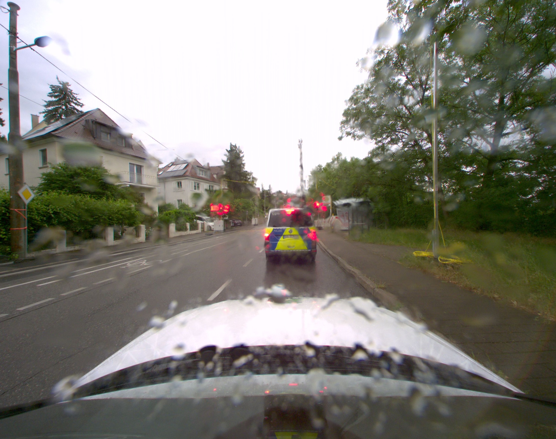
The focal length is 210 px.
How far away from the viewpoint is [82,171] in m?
14.3

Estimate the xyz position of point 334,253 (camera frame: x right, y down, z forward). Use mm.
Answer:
(2180, 1425, 8546)

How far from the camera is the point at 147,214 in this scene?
2131cm

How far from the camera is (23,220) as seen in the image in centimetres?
782

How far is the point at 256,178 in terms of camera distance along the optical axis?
64638mm

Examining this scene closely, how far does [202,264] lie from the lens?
7172 millimetres

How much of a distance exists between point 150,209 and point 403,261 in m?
25.7

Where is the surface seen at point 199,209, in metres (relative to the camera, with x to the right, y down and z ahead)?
(-11.58, -1.15, 29.36)

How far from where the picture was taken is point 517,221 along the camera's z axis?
11.0 metres

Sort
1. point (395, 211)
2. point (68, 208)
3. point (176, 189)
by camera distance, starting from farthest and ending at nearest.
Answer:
point (176, 189)
point (395, 211)
point (68, 208)

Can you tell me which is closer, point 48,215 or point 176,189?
point 48,215

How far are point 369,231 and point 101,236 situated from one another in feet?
52.2

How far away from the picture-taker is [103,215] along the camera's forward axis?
11434 millimetres

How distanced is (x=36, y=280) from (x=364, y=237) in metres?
13.2

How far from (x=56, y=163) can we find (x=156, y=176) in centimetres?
854

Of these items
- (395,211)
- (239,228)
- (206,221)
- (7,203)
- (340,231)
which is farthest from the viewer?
(239,228)

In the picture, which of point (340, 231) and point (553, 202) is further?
point (340, 231)

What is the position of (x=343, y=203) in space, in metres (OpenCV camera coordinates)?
(4.42, -1.05, 14.90)

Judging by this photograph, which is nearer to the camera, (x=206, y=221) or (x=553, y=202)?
(x=553, y=202)

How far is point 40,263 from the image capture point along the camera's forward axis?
23.9 feet

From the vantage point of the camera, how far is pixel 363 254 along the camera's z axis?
26.0 ft

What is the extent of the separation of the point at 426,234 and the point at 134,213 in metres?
18.0

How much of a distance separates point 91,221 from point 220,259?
8156 millimetres
